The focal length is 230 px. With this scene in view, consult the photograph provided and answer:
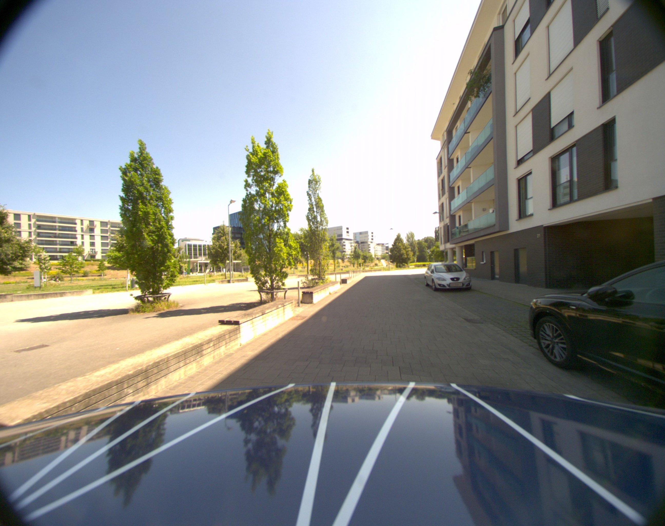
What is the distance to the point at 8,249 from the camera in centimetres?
1444

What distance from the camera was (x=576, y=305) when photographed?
3.23 metres

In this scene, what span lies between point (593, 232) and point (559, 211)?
2163 millimetres

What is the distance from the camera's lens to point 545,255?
10.8 m

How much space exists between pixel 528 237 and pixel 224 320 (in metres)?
14.7

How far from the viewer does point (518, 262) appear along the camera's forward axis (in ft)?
43.6

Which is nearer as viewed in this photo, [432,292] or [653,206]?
[653,206]

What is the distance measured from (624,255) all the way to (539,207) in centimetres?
368

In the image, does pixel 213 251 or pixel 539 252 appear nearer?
pixel 539 252

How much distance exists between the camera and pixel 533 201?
12.1m

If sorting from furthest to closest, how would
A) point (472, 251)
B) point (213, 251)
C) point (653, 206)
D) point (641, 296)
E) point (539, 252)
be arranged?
point (213, 251), point (472, 251), point (539, 252), point (653, 206), point (641, 296)

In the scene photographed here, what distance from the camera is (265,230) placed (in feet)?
28.7

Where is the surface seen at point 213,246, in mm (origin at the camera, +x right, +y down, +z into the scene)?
(-15602, -2430, 30214)

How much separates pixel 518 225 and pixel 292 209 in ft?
40.4

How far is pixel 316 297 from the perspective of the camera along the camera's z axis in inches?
400

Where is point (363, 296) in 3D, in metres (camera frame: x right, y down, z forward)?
(1.47, 1.56, 11.73)

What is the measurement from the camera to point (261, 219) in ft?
29.1

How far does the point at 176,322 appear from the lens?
25.8 ft

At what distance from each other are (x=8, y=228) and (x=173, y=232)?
14819mm

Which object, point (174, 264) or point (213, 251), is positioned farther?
point (213, 251)

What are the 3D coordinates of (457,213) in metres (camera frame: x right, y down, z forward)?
(12.07, -5.12, 22.88)

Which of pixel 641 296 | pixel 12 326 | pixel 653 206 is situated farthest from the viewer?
pixel 12 326

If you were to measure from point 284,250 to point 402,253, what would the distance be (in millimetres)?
46260
